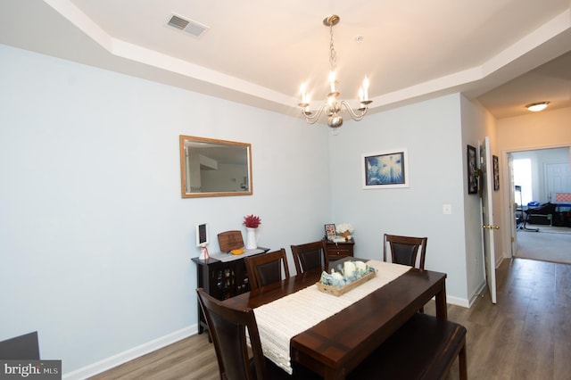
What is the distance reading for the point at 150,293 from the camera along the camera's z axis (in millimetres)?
2445

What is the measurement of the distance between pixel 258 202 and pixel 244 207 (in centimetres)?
21

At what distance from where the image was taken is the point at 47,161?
1.97 metres

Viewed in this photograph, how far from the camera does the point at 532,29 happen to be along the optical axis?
2.11 meters

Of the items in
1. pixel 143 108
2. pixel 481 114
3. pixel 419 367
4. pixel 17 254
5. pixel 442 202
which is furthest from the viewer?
pixel 481 114

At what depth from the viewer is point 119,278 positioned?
227 cm

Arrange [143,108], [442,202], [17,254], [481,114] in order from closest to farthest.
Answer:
[17,254] < [143,108] < [442,202] < [481,114]

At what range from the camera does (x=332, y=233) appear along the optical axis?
4.06m

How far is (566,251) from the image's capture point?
541 centimetres

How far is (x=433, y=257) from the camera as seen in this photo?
10.9 ft

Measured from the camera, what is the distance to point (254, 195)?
327 centimetres

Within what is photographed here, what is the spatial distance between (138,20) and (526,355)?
3.91m

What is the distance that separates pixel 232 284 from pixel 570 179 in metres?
11.8

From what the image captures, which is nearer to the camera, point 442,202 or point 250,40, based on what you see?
point 250,40

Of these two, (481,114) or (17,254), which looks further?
(481,114)

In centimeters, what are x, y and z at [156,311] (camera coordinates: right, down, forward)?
(-118, 112, 248)

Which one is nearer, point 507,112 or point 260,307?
point 260,307

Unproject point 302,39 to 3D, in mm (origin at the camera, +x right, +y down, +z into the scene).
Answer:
(138, -1196, 2150)

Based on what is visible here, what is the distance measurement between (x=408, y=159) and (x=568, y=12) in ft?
6.08

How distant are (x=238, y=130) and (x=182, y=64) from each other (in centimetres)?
92

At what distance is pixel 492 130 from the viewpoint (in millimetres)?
4703

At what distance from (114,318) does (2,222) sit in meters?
1.07

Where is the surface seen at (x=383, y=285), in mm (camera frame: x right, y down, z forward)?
(692, 673, 1915)
